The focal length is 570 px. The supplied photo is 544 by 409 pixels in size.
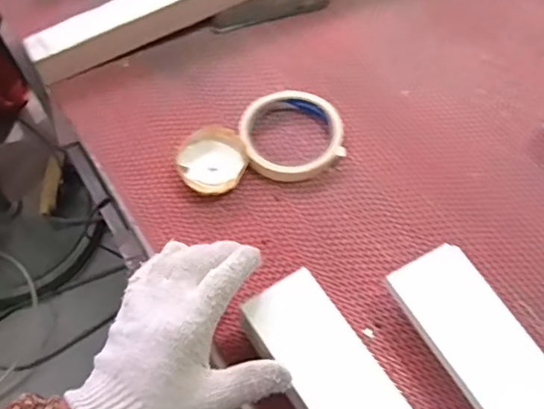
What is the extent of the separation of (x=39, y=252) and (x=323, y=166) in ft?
2.834

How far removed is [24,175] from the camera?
1318mm

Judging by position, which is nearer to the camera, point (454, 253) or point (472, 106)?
point (454, 253)

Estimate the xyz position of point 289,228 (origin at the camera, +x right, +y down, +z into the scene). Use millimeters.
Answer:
(14, 22, 507)

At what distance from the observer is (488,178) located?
53.7 cm

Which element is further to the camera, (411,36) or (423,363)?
(411,36)

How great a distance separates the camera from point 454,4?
24.99 inches

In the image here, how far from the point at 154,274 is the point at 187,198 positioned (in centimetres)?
12.6

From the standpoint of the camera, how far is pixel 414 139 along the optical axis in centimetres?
55.6

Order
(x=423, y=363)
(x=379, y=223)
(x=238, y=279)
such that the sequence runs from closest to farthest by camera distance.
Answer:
(x=238, y=279), (x=423, y=363), (x=379, y=223)

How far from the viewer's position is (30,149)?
1.332 m

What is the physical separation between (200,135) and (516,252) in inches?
11.58

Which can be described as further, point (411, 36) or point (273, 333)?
point (411, 36)

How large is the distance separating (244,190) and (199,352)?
0.192 meters

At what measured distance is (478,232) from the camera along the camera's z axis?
512 mm

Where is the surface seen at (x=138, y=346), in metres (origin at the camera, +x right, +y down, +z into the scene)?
(-0.087, 0.093, 0.363)

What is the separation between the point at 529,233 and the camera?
20.21 inches

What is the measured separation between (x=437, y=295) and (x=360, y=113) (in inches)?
7.94

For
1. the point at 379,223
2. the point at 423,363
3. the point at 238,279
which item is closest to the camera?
the point at 238,279

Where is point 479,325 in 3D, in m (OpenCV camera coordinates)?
(0.155, 0.092, 0.439)

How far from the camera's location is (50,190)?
1.212m

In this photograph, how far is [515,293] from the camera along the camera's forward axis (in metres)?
0.484

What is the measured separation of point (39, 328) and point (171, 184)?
80.6cm
